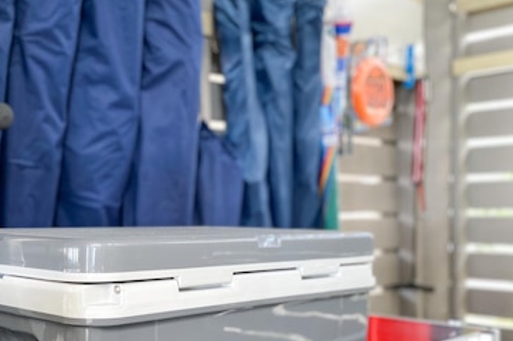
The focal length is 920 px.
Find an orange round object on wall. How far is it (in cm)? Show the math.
Position in the image: (371, 92)
Edges: (370, 57), (374, 126)
Span in the image = √((374 - 370)² + (126 - 57)²) = 69 px
Real span ≈ 23.4 cm
Distance from the camera = focal length · real span / span in the image = 920 · 23.4 / 69 = 312.0 cm
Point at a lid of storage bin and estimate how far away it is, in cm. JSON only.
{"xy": [142, 252], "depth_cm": 139.3}
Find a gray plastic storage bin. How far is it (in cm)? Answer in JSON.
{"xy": [143, 317], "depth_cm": 139.9}
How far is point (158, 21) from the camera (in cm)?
231.4
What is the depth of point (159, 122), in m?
2.292
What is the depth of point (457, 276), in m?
3.617
